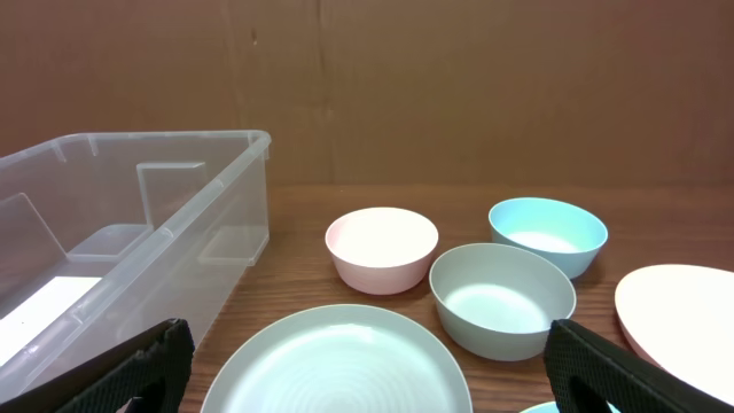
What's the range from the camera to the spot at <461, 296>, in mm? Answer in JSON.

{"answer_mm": 371}

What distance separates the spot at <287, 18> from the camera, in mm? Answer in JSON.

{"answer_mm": 528}

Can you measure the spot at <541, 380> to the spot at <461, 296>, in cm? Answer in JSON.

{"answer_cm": 10.4}

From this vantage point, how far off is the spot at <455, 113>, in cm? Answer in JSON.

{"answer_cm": 56.6}

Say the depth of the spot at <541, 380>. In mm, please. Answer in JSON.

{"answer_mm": 286}

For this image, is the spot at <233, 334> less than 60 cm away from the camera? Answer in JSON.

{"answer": true}

